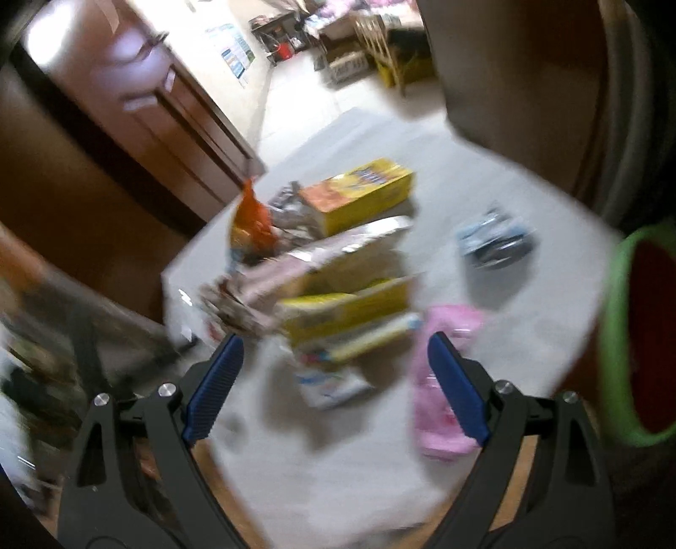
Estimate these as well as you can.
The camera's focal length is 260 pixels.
<question>what depth is the spot at column 143, row 177 at
Use inches.</question>
<answer>16.9</answer>
<question>what is distance between the spot at column 143, row 177 and the spot at column 333, row 42
Use inches.</question>
<answer>75.2</answer>
<question>Which is nearer to us in this shot, the spot at column 150, row 103 or the spot at column 491, row 349?</question>
<answer>spot at column 491, row 349</answer>
<question>From this vantage point, how far off is the spot at column 170, row 395 in inches?</question>
<answer>2.6</answer>
<question>what depth is the spot at column 248, row 385 at
Use inches.</question>
<answer>11.4</answer>
<question>What's the depth of the spot at column 203, row 118 in this frame in inches?</question>
<answer>32.0</answer>
<question>how far away is the spot at column 333, row 42 from the camera in this shot
Use inches.</question>
<answer>58.1</answer>
